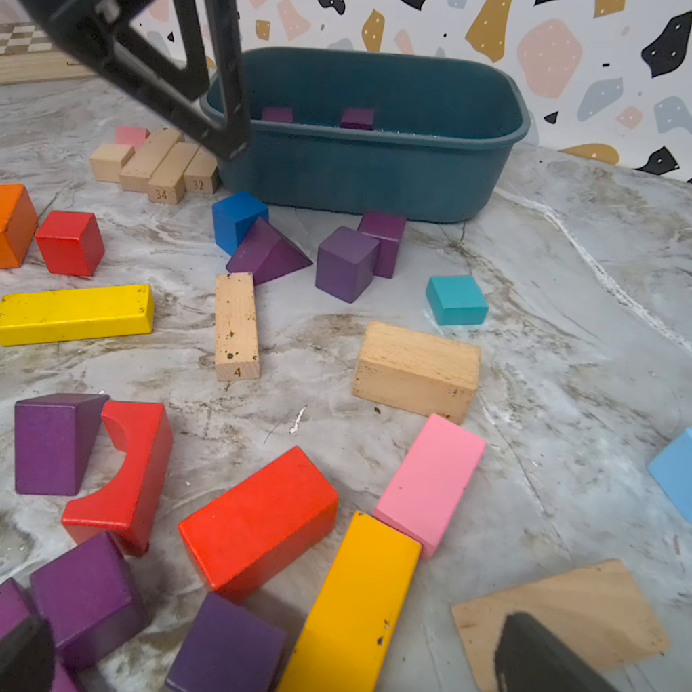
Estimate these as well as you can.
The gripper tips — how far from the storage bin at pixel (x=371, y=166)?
The gap is 294 millimeters.
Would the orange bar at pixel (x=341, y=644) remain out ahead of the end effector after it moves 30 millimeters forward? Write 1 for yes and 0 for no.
1
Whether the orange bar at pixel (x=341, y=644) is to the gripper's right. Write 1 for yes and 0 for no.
1
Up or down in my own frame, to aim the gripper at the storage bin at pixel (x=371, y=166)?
Move the gripper up.
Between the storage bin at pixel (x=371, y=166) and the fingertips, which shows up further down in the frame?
In the frame, the fingertips appear further down.
